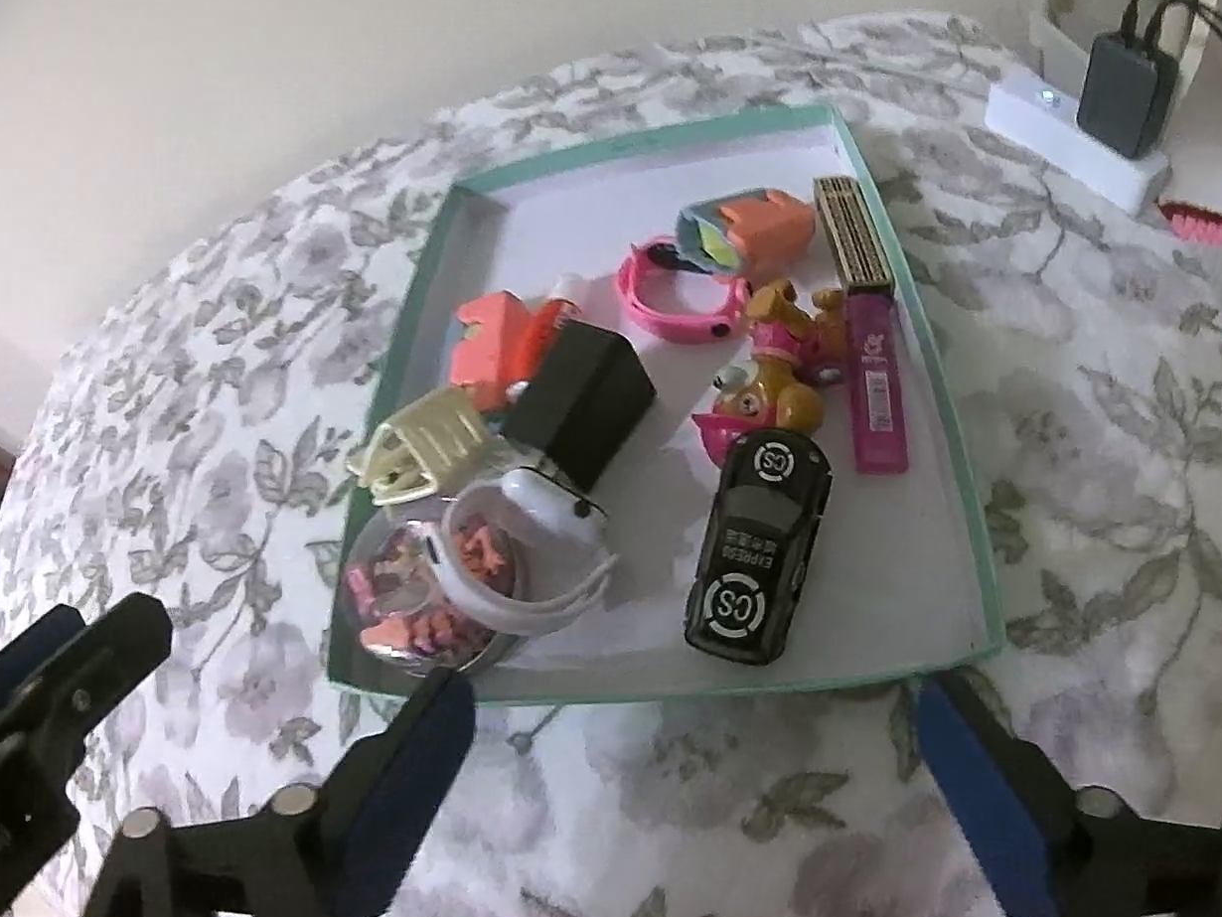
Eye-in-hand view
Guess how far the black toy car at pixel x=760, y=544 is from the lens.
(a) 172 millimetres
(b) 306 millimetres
(a) 172 millimetres

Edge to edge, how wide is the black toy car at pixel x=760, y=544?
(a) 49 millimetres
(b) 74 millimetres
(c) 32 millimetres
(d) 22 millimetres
(c) 32 millimetres

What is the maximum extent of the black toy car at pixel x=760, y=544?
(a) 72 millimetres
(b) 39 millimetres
(a) 72 millimetres

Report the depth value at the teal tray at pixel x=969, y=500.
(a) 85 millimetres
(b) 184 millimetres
(b) 184 millimetres

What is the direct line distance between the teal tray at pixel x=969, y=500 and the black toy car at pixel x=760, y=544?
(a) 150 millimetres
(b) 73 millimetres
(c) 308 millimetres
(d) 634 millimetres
(b) 73 millimetres

